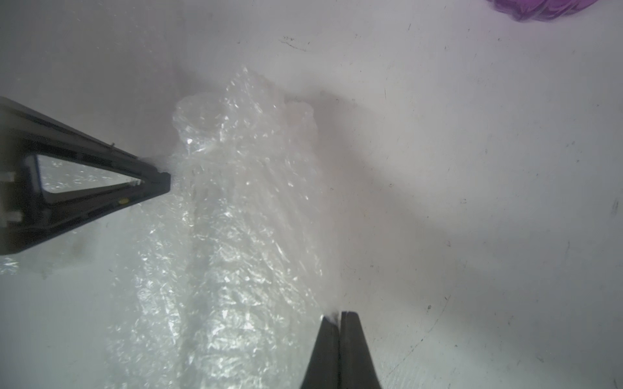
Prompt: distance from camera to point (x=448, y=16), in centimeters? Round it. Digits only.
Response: 18

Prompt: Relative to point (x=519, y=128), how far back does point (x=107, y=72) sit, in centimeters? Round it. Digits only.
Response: 7

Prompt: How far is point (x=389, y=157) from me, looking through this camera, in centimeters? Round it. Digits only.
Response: 17

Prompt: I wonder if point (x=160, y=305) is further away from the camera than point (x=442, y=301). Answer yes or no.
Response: Yes

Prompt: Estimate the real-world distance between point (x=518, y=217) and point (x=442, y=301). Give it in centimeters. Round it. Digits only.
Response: 8

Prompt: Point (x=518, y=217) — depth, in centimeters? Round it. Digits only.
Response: 15

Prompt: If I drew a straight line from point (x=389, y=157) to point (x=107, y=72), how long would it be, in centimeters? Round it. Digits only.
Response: 30

